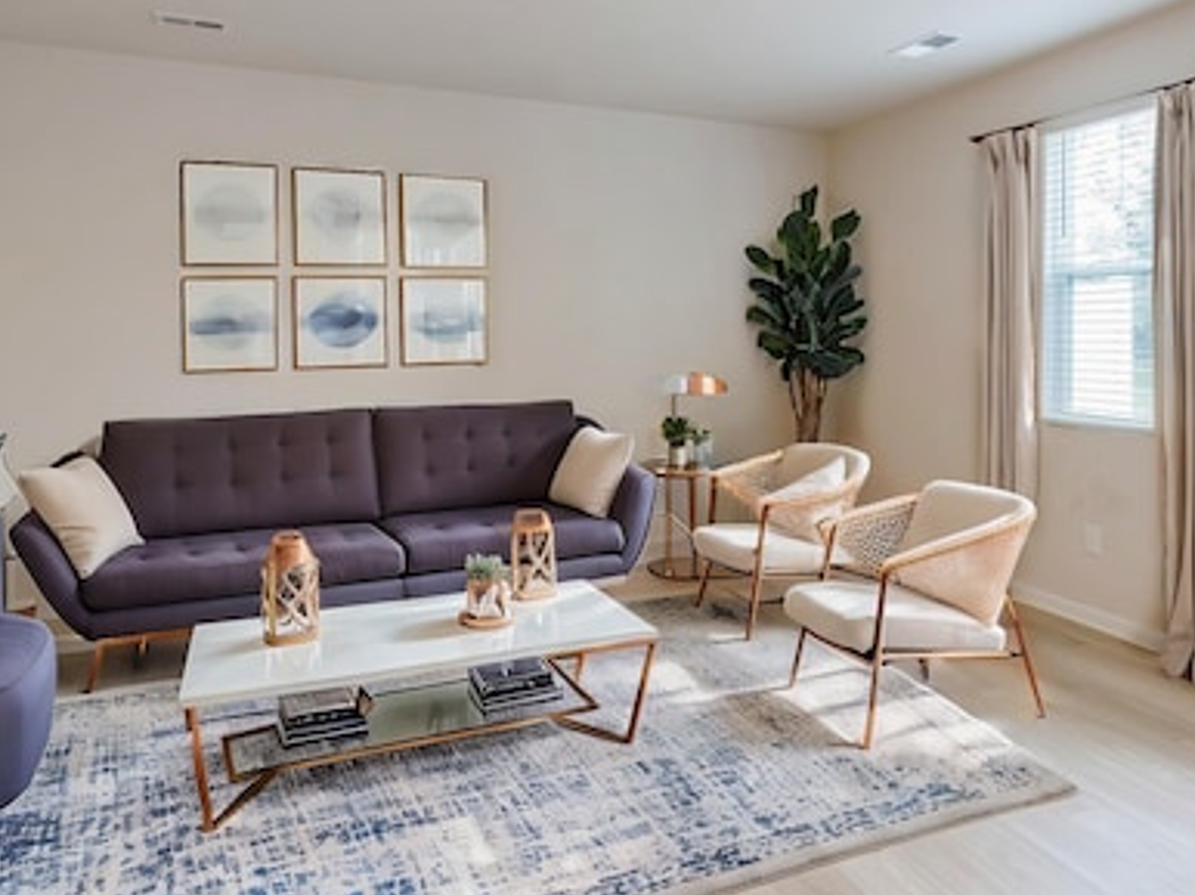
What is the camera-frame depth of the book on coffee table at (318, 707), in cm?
281.6
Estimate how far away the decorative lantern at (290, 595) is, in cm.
280.9
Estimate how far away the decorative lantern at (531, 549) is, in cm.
323.7
